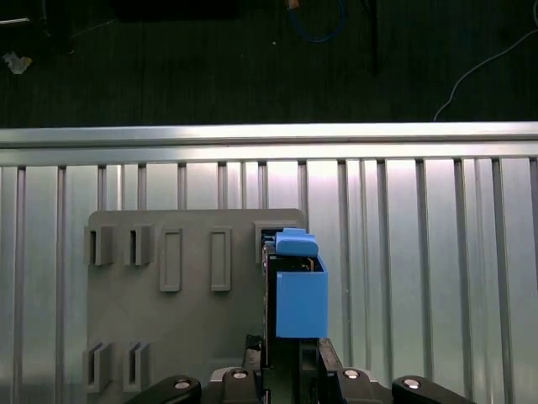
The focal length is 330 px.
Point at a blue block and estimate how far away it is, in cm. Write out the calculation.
Location: (301, 290)
Edge pixels: (301, 272), (301, 337)
Span in pixels = 337 - 272 = 65 px
Actual span ≈ 2.4 cm
Depth = focal length * actual span / span in pixels = 330 * 2.4 / 65 = 12.2 cm
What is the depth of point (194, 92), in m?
1.143
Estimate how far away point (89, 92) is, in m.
1.136
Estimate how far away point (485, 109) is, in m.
1.180
